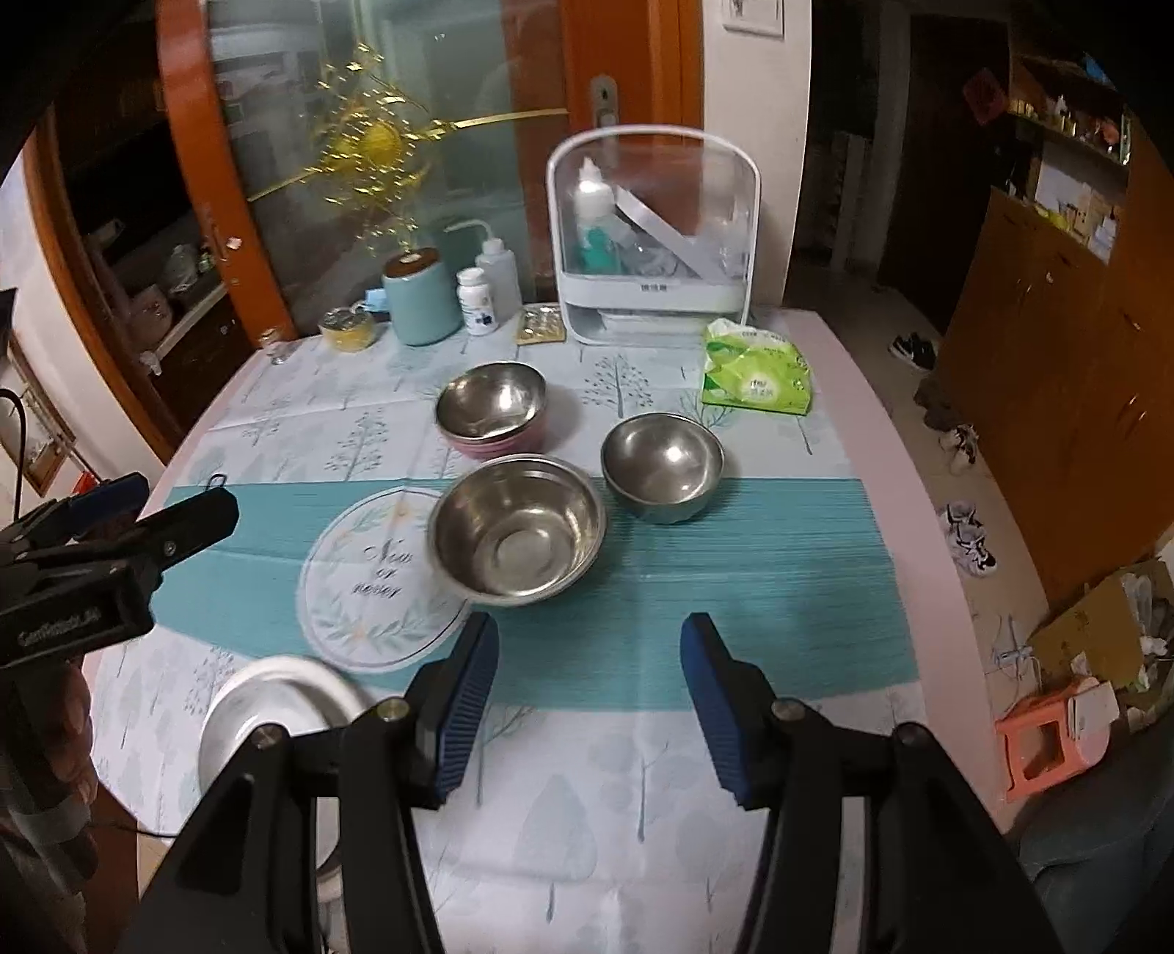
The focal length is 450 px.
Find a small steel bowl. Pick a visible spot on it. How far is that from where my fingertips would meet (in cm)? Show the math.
Where the fingertips would meet: pixel (592, 628), depth ≈ 12.9 cm
Small steel bowl: pixel (662, 461), depth ≈ 41.0 cm
Ahead = object depth - fingertip depth = 41.0 - 12.9 = 28.1 cm
Right of the fingertips ≈ 6.7 cm
Down from the fingertips ≈ -7.6 cm
Total distance = √(ahead² + right² + down²) = √(28.1² + 6.7² + (-7.6)²) = 29.9 cm
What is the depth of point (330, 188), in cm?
52.7
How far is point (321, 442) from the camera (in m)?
0.519
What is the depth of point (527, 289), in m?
0.716
